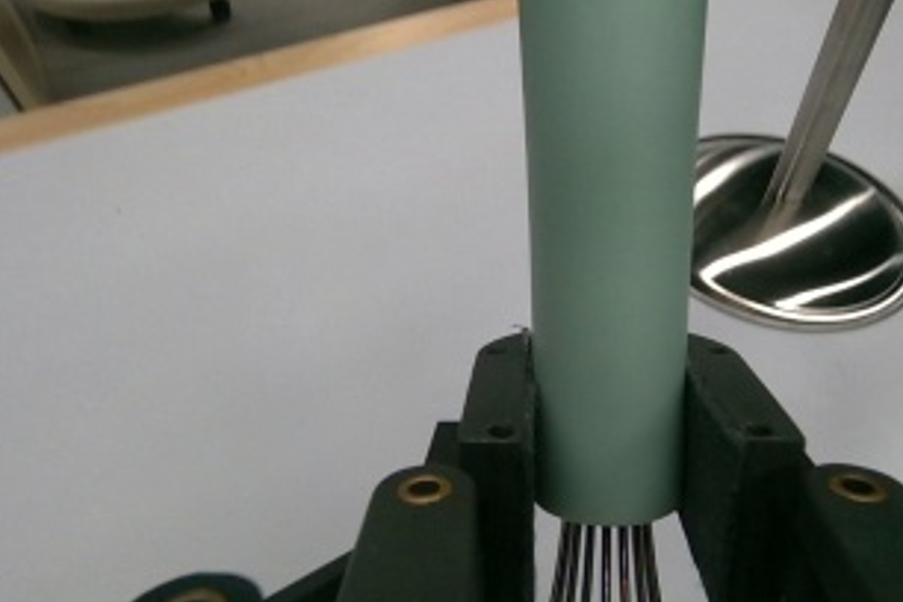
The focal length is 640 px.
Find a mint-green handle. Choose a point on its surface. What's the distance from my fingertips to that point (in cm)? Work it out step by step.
Where the fingertips would meet: at (589, 394), depth: about 11.4 cm
Mint-green handle: at (609, 48), depth: about 7.4 cm
Ahead = object depth - fingertip depth = 7.4 - 11.4 = -4.0 cm
Right of the fingertips: about -0.1 cm
Down from the fingertips: about -4.3 cm
Distance = sqrt(ahead^2 + right^2 + down^2) = sqrt((-4.0)^2 + (-0.1)^2 + (-4.3)^2) = 5.9 cm
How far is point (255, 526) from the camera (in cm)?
22.4
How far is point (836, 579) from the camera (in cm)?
6.1
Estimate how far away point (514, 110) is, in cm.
38.6
